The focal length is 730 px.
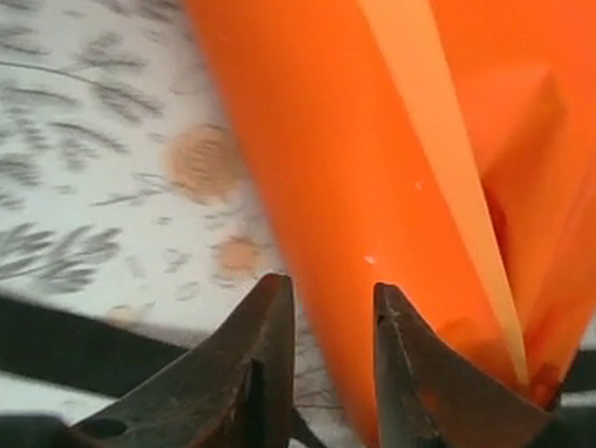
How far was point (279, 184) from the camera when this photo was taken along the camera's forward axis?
0.243 meters

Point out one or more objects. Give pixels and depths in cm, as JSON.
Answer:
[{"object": "paper", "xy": [298, 90], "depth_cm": 22.3}]

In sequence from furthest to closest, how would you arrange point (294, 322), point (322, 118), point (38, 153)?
point (38, 153), point (322, 118), point (294, 322)

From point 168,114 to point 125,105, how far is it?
0.016 m

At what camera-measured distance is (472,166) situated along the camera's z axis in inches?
10.22

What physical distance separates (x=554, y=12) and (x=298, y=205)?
5.19 inches

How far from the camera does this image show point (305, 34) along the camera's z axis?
0.218 metres

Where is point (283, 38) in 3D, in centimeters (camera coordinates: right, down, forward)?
(-0.4, -5.6, 21.9)

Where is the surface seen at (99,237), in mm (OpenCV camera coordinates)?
(-68, 4, 254)

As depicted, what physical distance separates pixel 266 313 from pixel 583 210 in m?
0.198

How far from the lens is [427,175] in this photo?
24.6 cm

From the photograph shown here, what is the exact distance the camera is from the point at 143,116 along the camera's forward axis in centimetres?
26.2

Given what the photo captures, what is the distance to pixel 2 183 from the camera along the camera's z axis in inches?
9.37

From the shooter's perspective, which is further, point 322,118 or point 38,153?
point 38,153

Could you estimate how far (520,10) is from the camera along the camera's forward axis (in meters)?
0.274

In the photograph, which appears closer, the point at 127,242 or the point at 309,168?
the point at 309,168

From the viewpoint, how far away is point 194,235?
0.889 feet

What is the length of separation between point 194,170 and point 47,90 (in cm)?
5.8
